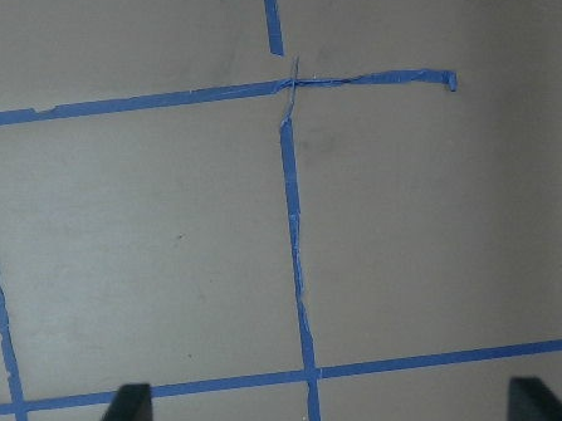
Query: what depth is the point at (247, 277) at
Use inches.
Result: 18.7 inches.
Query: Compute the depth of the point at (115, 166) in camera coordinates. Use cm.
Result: 45.3 centimeters.
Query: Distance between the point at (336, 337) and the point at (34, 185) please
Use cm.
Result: 27.0 centimeters.
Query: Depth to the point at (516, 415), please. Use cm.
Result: 14.2 centimeters.
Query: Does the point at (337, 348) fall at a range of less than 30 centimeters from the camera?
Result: No.
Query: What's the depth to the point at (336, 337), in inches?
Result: 19.1 inches.
